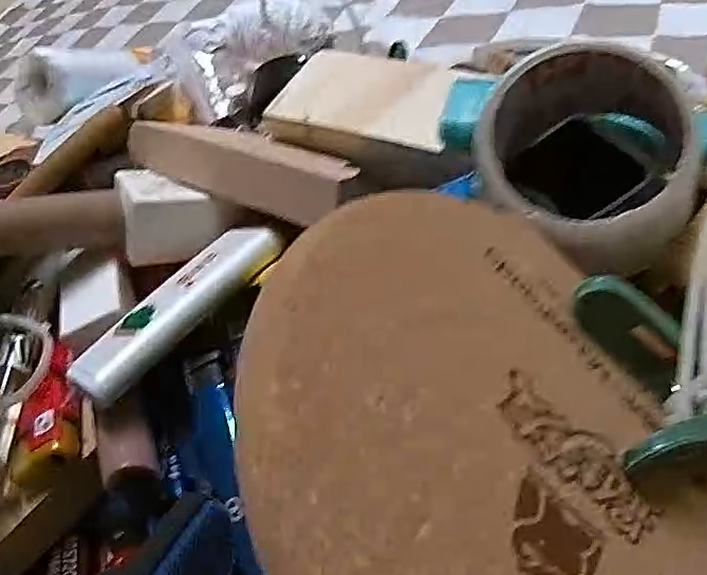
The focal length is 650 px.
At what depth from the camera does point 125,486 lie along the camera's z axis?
15.5 centimetres

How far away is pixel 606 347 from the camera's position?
104 mm

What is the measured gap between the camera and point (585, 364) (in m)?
0.10

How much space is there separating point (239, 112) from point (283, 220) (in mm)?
83

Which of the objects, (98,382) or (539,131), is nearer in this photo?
(539,131)

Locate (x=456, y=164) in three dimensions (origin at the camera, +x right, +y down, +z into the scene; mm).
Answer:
(26, -32, 164)

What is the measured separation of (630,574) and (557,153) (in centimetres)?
8.4

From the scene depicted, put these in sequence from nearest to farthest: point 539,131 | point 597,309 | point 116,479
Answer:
point 597,309 < point 539,131 < point 116,479

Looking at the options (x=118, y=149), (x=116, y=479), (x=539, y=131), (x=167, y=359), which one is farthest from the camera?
(x=118, y=149)

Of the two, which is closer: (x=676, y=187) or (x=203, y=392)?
(x=676, y=187)

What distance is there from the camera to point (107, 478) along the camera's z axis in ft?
0.50

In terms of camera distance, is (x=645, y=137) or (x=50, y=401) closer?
(x=645, y=137)

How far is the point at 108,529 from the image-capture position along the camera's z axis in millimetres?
176

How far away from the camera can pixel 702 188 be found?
11.6cm

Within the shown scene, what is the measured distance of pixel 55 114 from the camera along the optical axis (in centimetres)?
31.5

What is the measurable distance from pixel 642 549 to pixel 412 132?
0.402 feet

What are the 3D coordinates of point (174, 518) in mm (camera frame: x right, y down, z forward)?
(-32, 39, 105)

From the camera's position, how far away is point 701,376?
99 millimetres

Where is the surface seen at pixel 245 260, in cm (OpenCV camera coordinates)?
(-3.0, -0.7, 17.9)

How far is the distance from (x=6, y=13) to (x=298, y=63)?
66.0 centimetres

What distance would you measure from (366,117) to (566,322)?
0.329 feet

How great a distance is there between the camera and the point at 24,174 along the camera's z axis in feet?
0.80

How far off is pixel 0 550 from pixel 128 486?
0.180ft
